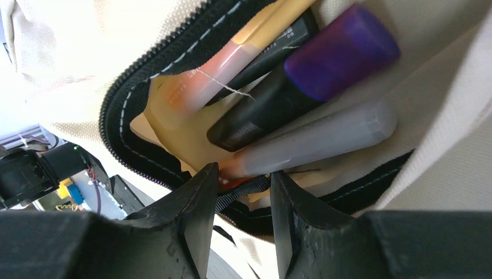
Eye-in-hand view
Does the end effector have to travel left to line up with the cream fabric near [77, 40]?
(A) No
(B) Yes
(B) Yes
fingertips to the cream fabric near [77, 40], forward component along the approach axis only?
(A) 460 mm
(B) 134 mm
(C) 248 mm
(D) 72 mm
(D) 72 mm
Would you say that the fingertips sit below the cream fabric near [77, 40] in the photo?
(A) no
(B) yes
(B) yes
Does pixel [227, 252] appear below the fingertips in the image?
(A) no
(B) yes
(B) yes
